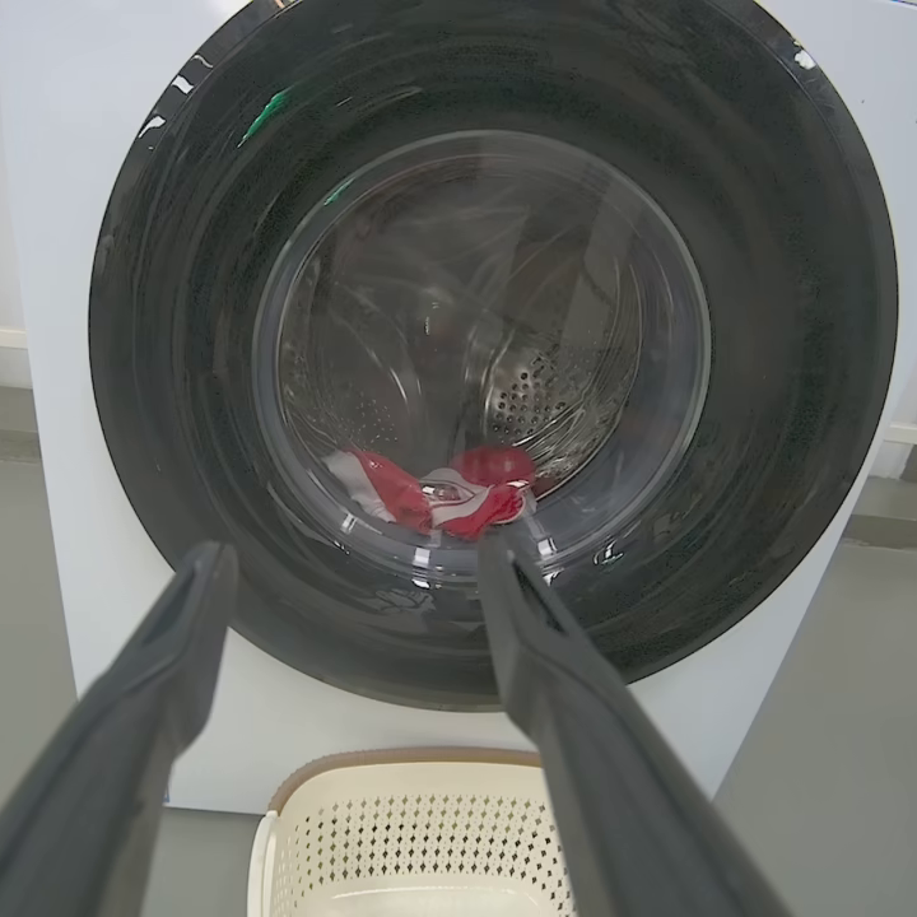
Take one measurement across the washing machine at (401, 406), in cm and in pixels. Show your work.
Physical size ≈ 47.8 cm
Opposite edges: (36, 406), (885, 406)
Size in pixels = 885 - 36 = 849 px
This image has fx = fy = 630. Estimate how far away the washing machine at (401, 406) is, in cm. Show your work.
Depth = focal length × physical size / size in pixels = 630 × 47.8 / 849 = 35.5 cm
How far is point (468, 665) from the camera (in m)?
0.41
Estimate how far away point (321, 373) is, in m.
0.41
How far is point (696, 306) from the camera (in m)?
0.35
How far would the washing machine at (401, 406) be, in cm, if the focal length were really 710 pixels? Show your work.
Depth = focal length × physical size / size in pixels = 710 × 47.8 / 849 = 40.0 cm
